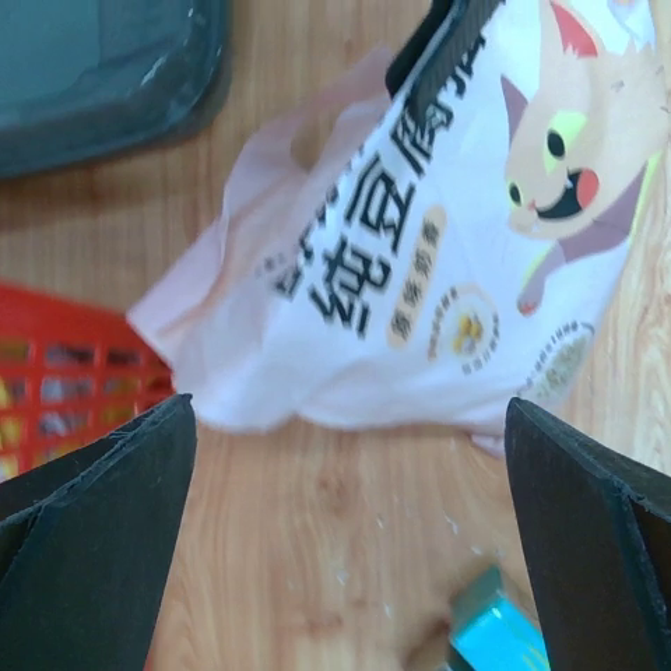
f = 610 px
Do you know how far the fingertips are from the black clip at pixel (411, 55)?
around 0.125 m
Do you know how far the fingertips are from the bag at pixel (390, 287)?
around 0.076 m
